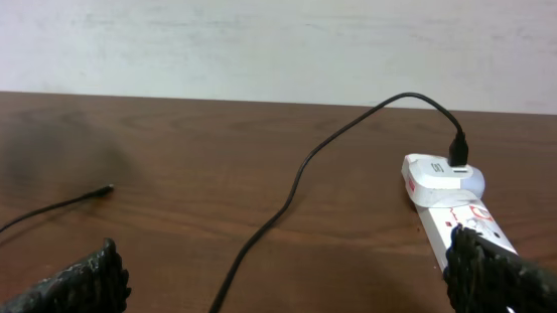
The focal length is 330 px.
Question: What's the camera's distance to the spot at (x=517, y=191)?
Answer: 39.3 centimeters.

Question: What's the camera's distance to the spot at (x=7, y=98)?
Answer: 64.8 centimeters.

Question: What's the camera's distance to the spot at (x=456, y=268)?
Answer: 9.3 centimeters.

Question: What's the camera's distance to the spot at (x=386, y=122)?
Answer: 55.1 centimeters.

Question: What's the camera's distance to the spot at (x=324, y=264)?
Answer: 30.2 centimeters.

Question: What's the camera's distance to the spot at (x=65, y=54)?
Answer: 61.6 centimeters.

